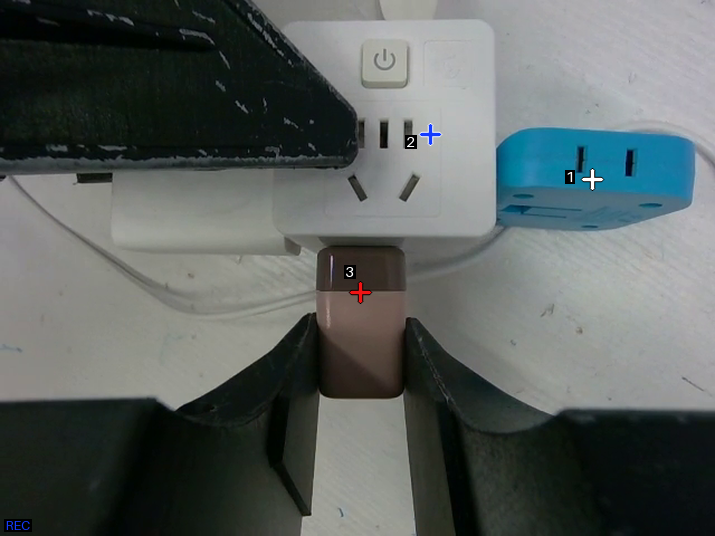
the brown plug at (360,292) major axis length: 43 mm
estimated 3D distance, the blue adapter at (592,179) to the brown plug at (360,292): 68 mm
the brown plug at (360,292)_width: 25 mm
